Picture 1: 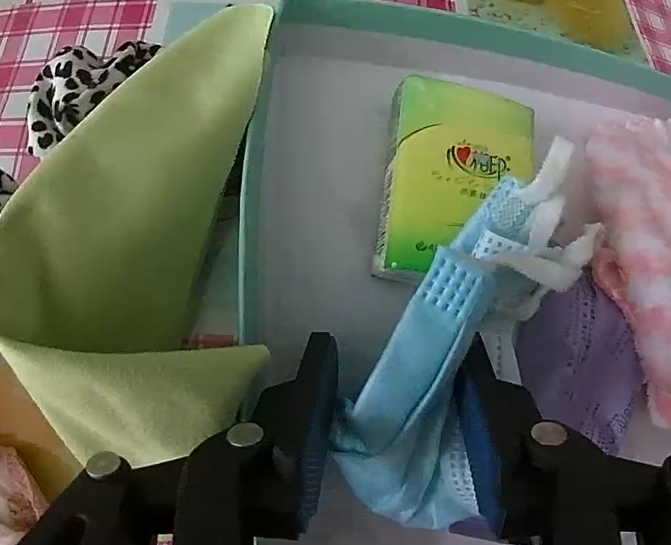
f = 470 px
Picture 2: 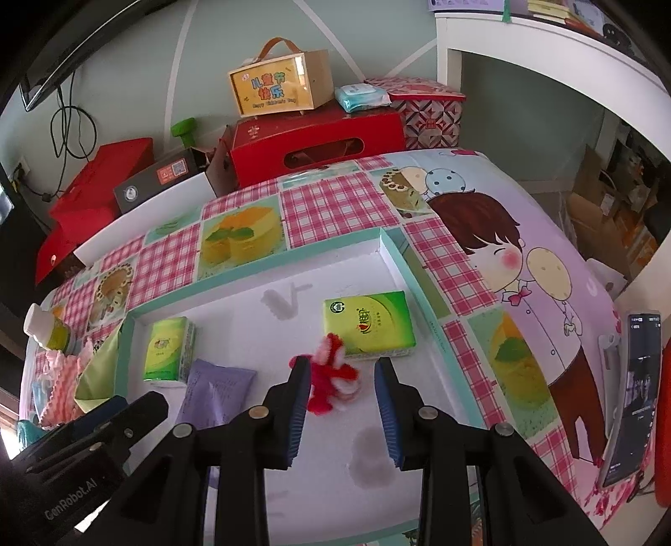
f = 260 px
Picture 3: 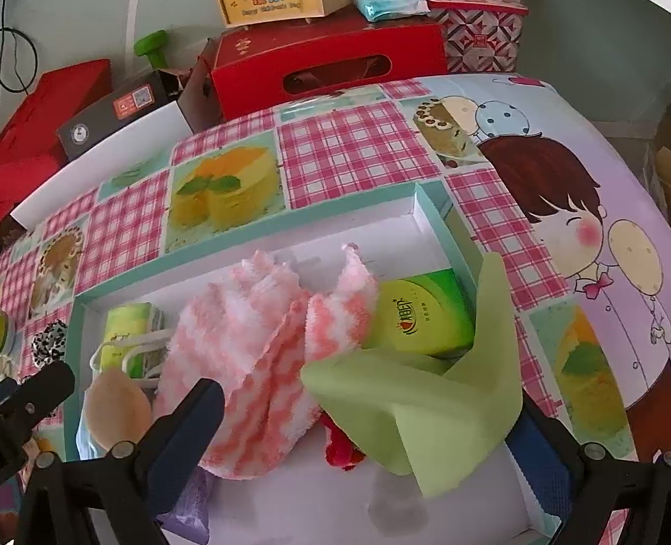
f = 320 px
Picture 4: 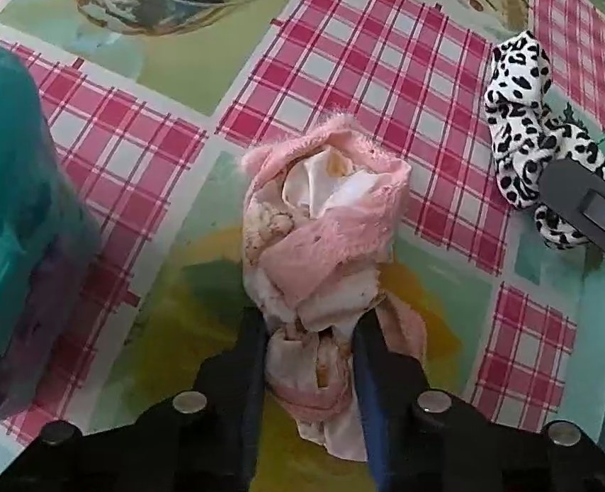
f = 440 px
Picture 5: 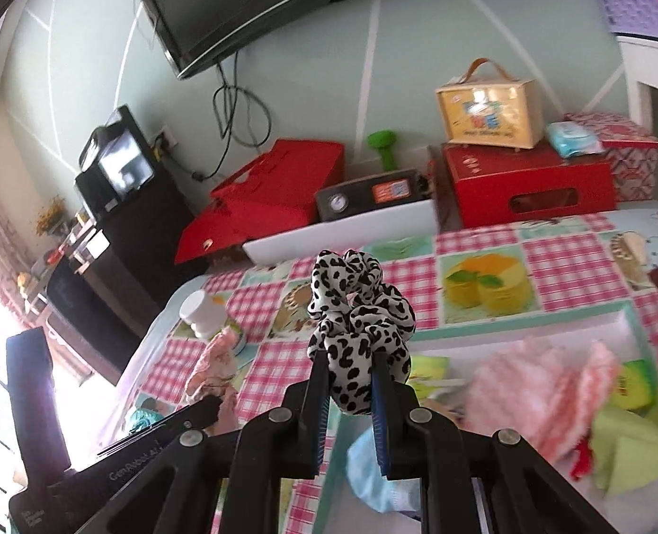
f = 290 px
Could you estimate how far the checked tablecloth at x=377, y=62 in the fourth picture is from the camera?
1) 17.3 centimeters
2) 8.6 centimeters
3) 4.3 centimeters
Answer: 1) 17.3 centimeters
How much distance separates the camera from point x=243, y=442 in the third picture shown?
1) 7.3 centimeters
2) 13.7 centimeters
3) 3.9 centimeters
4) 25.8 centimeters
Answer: 2) 13.7 centimeters
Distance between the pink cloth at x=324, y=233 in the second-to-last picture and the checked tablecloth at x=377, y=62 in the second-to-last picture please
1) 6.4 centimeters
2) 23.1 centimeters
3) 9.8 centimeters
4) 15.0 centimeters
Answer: 3) 9.8 centimeters
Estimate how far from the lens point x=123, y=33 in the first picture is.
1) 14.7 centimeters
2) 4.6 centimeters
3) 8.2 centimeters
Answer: 1) 14.7 centimeters
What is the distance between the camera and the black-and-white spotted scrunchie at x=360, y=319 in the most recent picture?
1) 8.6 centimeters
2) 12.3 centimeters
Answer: 2) 12.3 centimeters
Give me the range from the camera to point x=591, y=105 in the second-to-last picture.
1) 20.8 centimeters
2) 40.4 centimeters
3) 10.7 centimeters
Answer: 1) 20.8 centimeters
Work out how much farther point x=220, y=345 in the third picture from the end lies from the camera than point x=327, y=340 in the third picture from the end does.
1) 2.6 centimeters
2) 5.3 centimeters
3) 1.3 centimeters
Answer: 1) 2.6 centimeters
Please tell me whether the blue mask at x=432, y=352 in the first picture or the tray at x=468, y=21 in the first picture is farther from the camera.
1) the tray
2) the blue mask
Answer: 1) the tray
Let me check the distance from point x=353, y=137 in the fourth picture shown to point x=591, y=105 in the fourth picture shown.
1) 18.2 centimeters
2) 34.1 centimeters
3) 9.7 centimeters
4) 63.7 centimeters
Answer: 1) 18.2 centimeters
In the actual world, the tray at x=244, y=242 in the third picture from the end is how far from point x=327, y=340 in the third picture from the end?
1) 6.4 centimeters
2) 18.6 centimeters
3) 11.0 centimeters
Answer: 3) 11.0 centimeters
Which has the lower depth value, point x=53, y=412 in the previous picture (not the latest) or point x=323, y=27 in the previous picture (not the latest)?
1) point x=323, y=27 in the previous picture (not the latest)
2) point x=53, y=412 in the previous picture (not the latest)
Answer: 2) point x=53, y=412 in the previous picture (not the latest)
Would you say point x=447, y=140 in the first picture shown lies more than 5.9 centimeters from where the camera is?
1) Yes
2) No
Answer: 1) Yes
